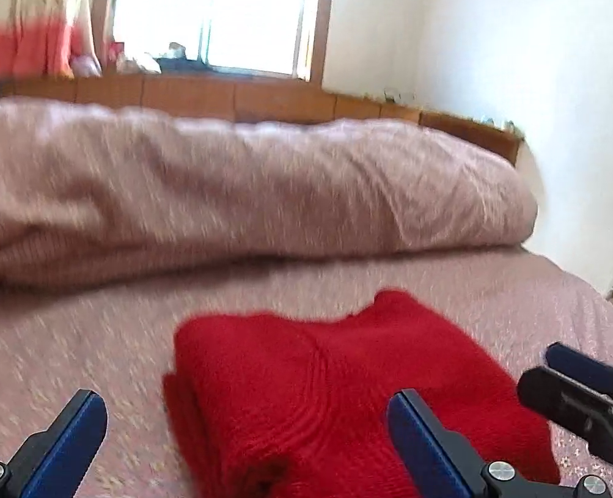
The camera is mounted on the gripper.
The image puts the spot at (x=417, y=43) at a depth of 2.4 metres.
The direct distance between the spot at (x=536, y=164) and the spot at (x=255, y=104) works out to 1.6 metres.
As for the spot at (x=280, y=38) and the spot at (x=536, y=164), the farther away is the spot at (x=280, y=38).
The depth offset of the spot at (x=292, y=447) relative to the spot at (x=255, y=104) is -1.9 metres.
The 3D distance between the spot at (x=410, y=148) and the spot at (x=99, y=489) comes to 0.7 metres.
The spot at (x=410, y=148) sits 0.6 metres from the camera.
